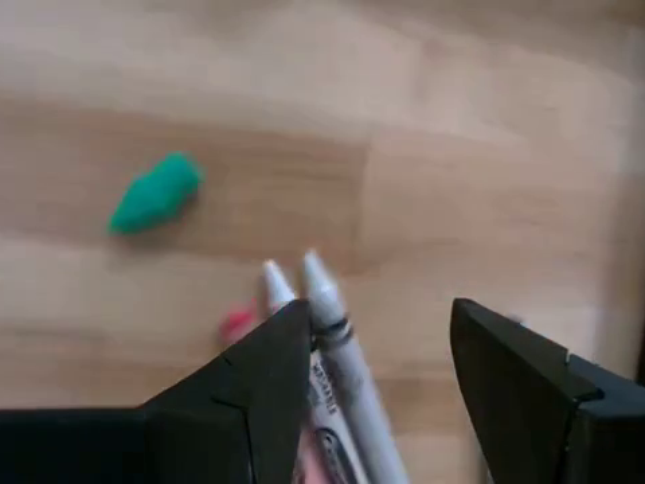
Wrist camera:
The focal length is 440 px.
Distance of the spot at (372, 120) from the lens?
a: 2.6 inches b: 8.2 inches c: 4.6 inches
c

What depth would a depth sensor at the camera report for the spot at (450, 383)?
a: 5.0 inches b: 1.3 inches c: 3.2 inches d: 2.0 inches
a

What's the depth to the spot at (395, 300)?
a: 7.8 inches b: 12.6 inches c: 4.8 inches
c

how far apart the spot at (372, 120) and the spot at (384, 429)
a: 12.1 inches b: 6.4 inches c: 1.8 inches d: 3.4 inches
d

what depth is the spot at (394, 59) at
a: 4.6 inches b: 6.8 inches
a

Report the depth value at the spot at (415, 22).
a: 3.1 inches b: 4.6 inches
b

